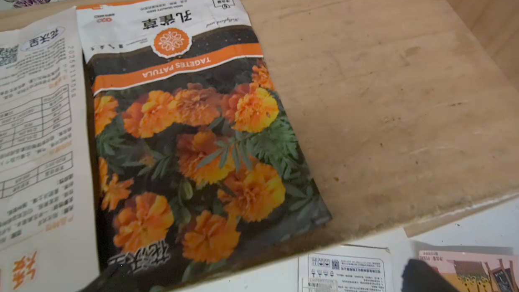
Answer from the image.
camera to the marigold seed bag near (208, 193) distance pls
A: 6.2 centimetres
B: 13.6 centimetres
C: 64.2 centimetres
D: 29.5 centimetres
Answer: B
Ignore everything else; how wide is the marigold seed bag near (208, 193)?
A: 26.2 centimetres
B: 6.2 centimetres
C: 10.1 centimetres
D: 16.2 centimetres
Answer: C
